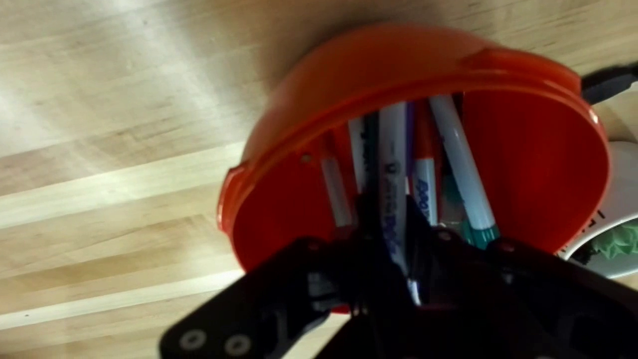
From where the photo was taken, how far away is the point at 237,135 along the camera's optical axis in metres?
0.197

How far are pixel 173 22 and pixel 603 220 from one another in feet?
0.761

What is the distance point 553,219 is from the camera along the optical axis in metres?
0.159

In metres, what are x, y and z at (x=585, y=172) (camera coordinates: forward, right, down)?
(0.142, 0.103, -0.003)

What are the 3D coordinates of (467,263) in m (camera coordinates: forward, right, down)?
(0.104, 0.042, 0.024)

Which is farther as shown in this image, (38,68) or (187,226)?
(187,226)

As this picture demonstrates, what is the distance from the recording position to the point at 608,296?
9.5cm

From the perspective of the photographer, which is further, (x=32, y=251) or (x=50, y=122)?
(x=32, y=251)

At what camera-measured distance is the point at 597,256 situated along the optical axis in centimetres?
24.0

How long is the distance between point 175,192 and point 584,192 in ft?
0.687

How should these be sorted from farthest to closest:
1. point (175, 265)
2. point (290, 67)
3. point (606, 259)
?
point (175, 265) → point (606, 259) → point (290, 67)

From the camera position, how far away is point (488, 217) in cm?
15.6

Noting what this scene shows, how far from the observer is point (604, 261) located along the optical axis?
0.239 m

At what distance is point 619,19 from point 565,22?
0.083 ft

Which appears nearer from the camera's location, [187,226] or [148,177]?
[148,177]

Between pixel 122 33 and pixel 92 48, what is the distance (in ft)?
0.053

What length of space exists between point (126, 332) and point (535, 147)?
0.399 metres

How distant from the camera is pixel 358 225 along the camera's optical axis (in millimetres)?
143

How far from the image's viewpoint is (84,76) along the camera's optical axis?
16.5 cm

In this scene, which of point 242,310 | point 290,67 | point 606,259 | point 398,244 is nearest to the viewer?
point 242,310

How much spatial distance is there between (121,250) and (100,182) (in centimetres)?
7.3

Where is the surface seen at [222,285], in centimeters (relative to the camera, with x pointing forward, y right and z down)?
(31.8, -8.5, 9.2)

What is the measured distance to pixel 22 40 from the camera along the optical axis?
0.152 m
